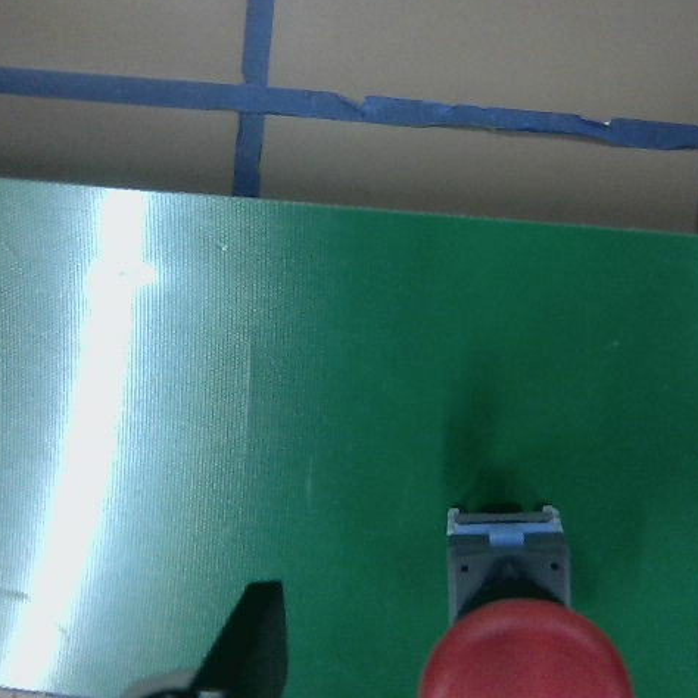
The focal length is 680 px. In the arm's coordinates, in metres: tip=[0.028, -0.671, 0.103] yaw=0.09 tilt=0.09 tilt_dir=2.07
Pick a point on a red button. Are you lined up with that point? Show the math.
Red button: pixel (514, 647)
Spot straight below the gripper: (485, 563)
Offset right in the picture ≈ 0.006 m
Offset up in the picture ≈ -0.012 m
Picture right, in the arm's axes = (cos(yaw), sin(yaw)) = (cos(0.09), sin(0.09)) = (0.996, 0.090)
Picture up, in the arm's axes = (-sin(yaw), cos(yaw)) = (-0.090, 0.996)
Move = offset right * picture right + offset up * picture up = 0.006 * (0.996, 0.090) + (-0.012) * (-0.090, 0.996) = (0.007, -0.011) m
New position = tip + move = (0.028, -0.671) + (0.007, -0.011) = (0.035, -0.682) m
Distance to move = sqrt(0.007^2 + (-0.011)^2) = 0.013 m
Lined up (within 0.02 m)? 0.013 < 0.02, so yes
